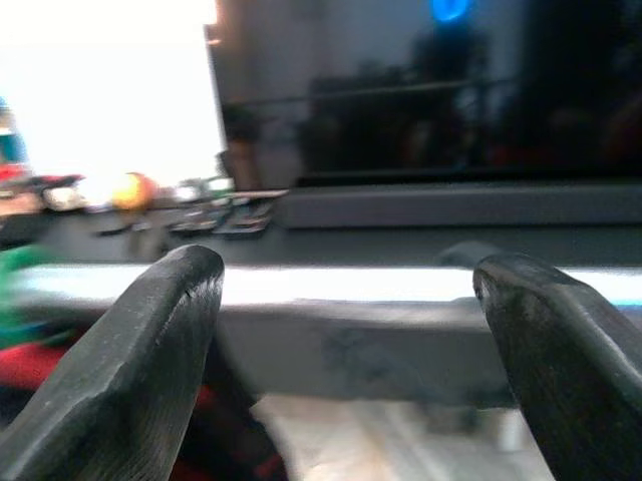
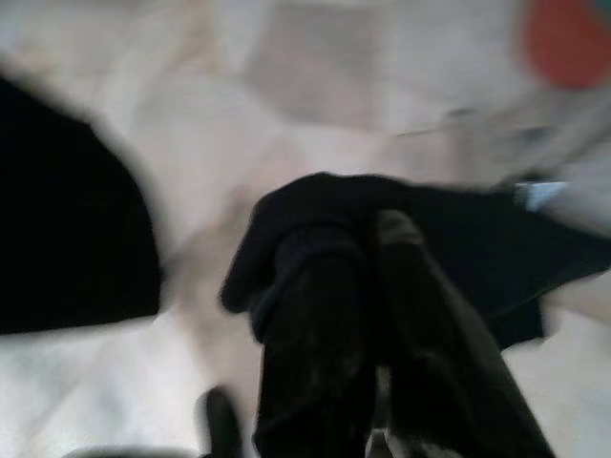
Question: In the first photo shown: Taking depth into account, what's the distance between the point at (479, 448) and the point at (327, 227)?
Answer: Roughly 57.6 cm.

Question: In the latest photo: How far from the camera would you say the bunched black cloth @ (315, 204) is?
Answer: Roughly 8.7 cm.

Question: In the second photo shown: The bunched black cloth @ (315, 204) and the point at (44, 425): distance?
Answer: Roughly 88.6 cm.

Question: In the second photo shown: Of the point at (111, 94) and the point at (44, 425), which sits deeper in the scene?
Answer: The point at (111, 94).

